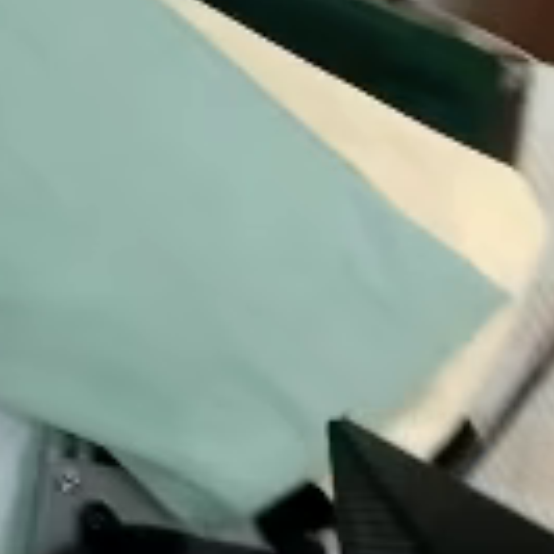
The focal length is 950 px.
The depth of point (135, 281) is 0.367 metres.
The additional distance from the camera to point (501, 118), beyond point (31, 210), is 0.110 metres.
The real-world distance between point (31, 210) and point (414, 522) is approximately 0.235 metres.
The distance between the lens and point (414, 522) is 0.155 metres.
